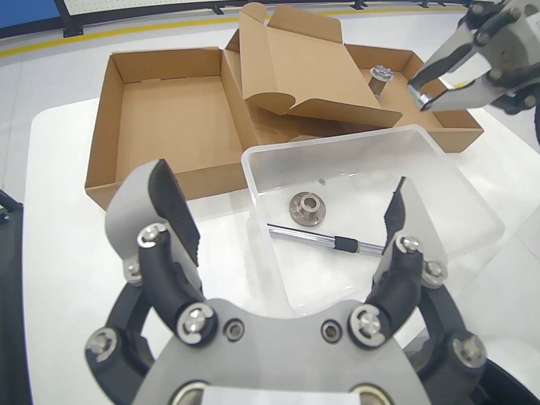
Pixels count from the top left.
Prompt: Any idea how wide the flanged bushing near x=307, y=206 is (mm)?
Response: 56 mm

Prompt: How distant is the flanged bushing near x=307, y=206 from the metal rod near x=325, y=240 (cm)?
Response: 5.6 cm

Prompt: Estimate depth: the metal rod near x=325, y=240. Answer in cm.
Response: 33.5 cm

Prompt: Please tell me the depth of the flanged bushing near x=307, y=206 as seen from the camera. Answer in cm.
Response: 36.2 cm

